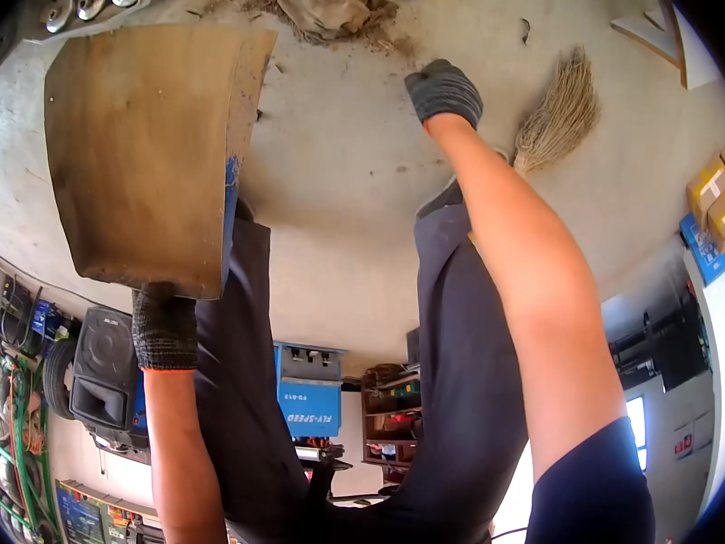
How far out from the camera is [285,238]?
68.9 centimetres

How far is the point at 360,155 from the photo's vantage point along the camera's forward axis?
0.49 metres

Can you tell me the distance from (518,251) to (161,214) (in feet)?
1.21

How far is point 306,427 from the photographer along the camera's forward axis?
1317 mm

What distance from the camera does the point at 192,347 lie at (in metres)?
0.27

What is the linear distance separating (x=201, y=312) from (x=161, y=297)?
0.488 feet

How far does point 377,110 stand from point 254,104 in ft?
0.94

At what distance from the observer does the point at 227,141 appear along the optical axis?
0.19m

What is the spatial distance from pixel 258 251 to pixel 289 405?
1.10m

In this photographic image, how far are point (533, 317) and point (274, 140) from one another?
47.5 centimetres

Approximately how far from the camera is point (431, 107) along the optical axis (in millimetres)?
294

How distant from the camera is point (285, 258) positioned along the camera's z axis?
76.0 cm

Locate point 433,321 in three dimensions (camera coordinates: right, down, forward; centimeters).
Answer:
(12.0, 8.2, 45.6)

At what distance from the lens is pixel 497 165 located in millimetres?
251

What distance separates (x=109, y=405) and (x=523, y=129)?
1.85 metres

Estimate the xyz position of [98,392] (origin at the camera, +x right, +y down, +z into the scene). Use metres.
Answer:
(-1.337, 0.608, 0.826)

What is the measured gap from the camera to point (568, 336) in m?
0.16

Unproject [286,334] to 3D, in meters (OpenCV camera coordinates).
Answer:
(-0.381, 0.317, 1.345)
